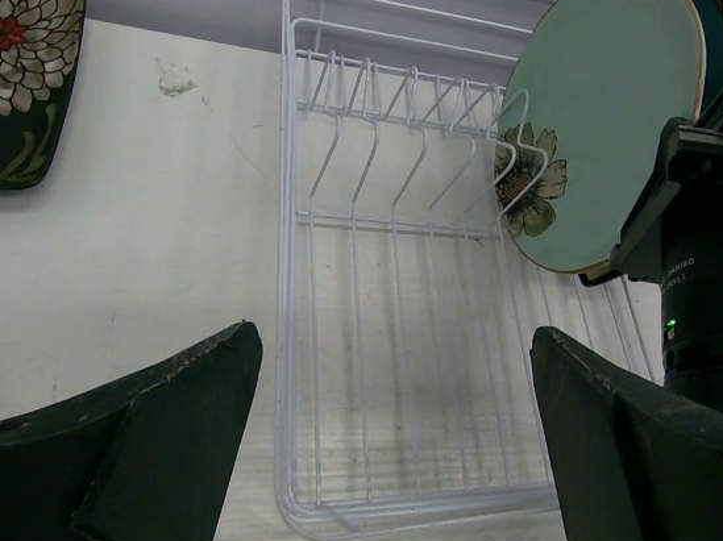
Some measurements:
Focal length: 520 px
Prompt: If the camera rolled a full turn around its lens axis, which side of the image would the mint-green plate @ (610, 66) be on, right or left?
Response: Right.

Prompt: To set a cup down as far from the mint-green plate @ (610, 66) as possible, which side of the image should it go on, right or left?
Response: Left.

